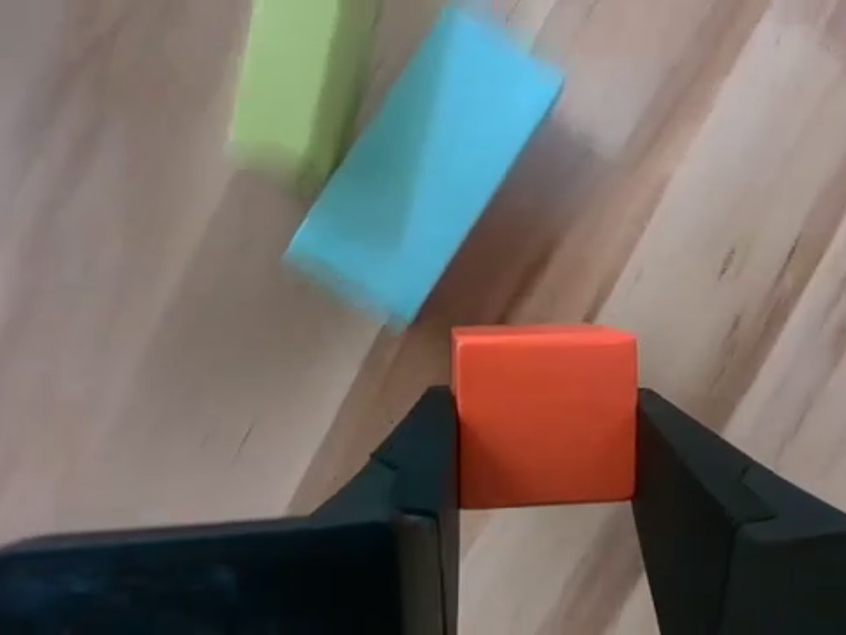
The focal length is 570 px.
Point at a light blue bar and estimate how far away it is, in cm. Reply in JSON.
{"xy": [427, 186], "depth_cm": 11.7}
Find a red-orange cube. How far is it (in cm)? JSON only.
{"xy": [543, 415], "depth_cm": 9.3}
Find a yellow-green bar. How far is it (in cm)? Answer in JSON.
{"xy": [302, 80], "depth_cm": 9.9}
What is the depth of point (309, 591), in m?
0.038
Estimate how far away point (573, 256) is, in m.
0.137
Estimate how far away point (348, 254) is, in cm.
11.6
